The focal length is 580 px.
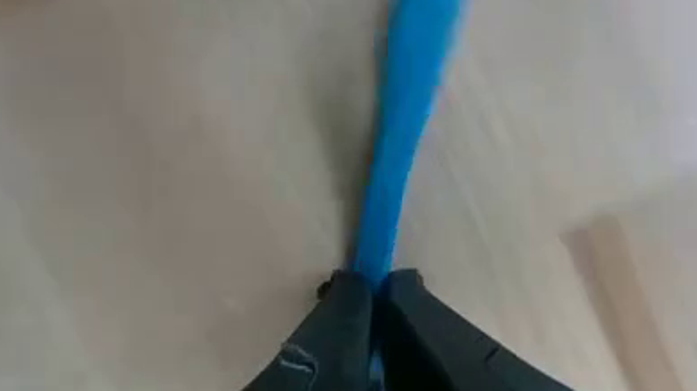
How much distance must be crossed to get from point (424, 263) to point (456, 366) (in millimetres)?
40

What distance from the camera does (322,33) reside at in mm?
103

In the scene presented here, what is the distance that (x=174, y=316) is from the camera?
0.348ft

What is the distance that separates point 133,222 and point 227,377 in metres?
0.034

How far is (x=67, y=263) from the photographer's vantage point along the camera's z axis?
103 millimetres

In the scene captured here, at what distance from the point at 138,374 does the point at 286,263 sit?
35mm

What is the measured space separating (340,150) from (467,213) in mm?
26

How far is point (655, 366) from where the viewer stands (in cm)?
11.5

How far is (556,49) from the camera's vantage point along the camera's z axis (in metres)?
0.107

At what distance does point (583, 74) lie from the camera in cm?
10.8

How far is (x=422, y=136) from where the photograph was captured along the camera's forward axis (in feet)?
0.349

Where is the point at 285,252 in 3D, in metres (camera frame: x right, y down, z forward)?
(-0.012, 0.010, 0.107)

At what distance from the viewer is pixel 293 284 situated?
0.107m

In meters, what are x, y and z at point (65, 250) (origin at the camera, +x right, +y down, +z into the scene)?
(-0.051, 0.010, 0.103)

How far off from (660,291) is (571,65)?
4.7 cm

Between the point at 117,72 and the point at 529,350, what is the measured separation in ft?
0.302

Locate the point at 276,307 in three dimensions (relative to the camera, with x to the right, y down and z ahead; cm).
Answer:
(-1.4, 2.1, 10.8)

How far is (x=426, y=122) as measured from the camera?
0.106 m
